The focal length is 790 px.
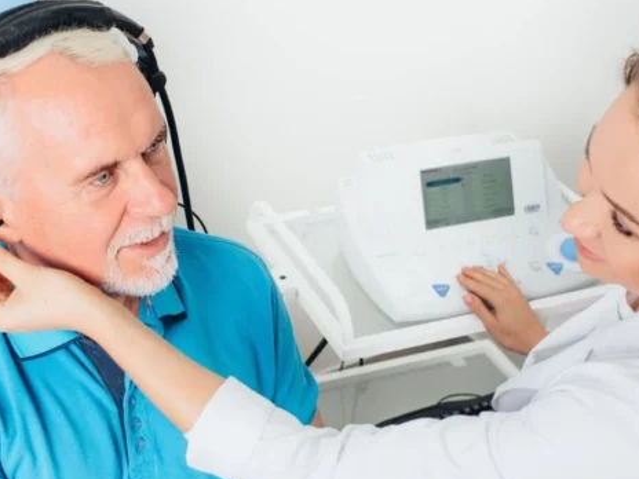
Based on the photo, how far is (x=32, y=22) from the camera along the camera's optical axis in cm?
80

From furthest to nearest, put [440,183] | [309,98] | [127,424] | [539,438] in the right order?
[309,98] → [440,183] → [127,424] → [539,438]

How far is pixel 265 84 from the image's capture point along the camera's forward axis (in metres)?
1.60

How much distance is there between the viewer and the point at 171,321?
1.06 metres

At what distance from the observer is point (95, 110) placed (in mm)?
853

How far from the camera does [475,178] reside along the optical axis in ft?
4.50

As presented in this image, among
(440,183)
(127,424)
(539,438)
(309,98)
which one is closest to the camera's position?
(539,438)

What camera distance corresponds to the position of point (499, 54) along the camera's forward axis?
1748 mm

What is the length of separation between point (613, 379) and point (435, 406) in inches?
28.4

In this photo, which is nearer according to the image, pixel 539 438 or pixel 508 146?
pixel 539 438

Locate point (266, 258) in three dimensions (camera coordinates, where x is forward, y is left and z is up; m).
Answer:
(1.42, 0.10, -0.03)

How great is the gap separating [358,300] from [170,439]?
44cm

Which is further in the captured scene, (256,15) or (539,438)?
(256,15)

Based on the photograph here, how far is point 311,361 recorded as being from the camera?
1852 millimetres

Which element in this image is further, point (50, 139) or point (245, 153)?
point (245, 153)

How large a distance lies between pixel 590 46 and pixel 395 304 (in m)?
0.93

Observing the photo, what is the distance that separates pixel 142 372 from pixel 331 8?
3.21 ft

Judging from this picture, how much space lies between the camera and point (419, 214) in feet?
4.44

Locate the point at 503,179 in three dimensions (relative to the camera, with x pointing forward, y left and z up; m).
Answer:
(1.39, -0.32, 0.10)

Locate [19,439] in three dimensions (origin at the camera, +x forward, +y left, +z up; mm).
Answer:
(903, 342, -229)

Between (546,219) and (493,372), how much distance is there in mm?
466

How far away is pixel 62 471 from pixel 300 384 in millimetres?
394

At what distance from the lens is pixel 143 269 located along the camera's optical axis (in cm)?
95
